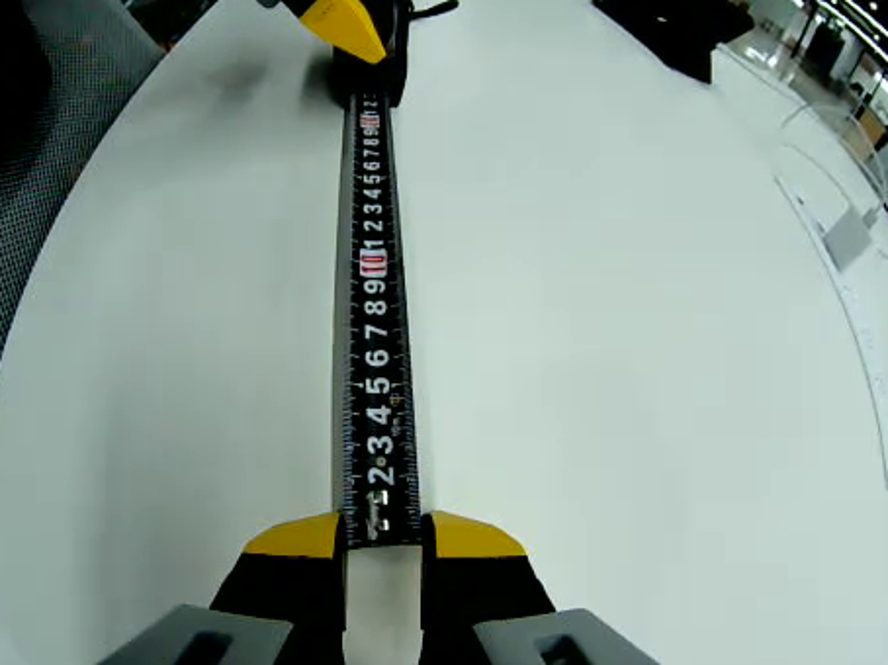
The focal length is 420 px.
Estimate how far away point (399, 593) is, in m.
0.113
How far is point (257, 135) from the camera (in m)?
0.223
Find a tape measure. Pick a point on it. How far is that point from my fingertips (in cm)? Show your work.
Where the fingertips would meet: at (397, 499), depth: about 12.5 cm
Tape measure: at (378, 413), depth: about 12.7 cm
Ahead = object depth - fingertip depth = 12.7 - 12.5 = 0.2 cm
Right of the fingertips: about -0.6 cm
Down from the fingertips: about -2.9 cm
Distance = sqrt(ahead^2 + right^2 + down^2) = sqrt(0.2^2 + (-0.6)^2 + (-2.9)^2) = 3.0 cm
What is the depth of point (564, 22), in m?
0.358
